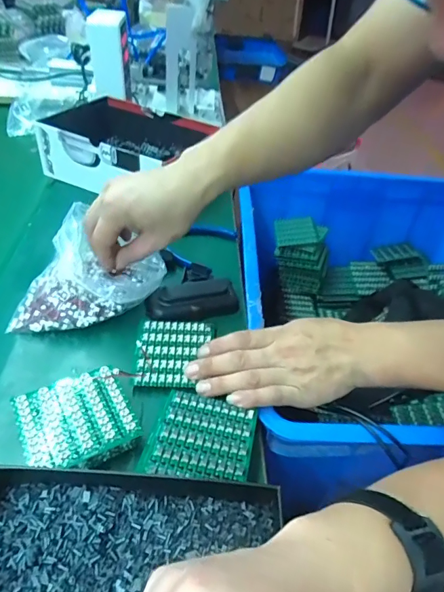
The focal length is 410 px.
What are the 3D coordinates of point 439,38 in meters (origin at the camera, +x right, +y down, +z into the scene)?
(0.113, -0.134, 0.212)

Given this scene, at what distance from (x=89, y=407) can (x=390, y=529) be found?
251mm

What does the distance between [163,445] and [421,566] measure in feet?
0.66

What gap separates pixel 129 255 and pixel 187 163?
0.12 metres

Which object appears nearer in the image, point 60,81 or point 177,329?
point 177,329

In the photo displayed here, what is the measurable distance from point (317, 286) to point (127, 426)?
1.907 feet

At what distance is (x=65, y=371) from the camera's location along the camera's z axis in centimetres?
42.1

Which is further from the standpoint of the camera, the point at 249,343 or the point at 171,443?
the point at 249,343

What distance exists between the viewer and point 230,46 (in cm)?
228.7

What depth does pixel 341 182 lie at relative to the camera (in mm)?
821

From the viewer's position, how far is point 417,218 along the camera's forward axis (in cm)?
87.2

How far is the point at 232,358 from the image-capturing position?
39.9 cm

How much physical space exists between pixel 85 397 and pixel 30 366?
3.46 inches

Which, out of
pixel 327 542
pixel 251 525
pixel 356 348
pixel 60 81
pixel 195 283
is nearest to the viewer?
pixel 327 542

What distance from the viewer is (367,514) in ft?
0.77

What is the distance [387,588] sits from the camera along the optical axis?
196 millimetres

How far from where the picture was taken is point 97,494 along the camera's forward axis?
0.26m

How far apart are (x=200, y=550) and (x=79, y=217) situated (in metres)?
0.35

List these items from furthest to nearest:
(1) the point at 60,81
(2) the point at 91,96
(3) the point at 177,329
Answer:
(1) the point at 60,81
(2) the point at 91,96
(3) the point at 177,329

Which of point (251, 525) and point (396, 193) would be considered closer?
point (251, 525)

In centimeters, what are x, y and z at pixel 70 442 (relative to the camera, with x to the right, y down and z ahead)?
(-12.2, 11.8, 33.5)

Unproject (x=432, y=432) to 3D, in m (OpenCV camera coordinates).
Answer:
(0.200, 0.129, 0.382)

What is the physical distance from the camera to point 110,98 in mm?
795
